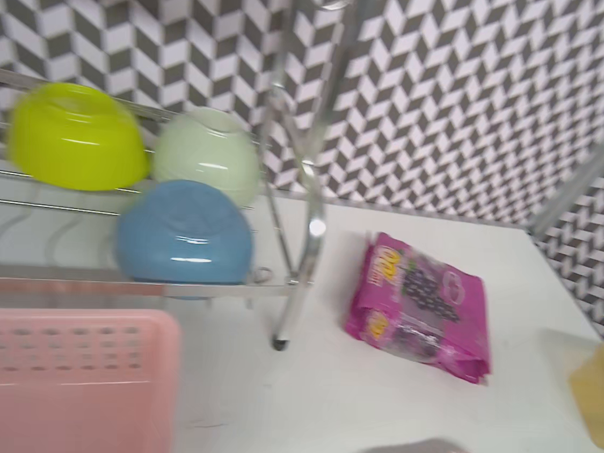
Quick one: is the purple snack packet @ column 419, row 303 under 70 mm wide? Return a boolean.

false

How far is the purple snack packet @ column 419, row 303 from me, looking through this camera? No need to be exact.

0.40 m

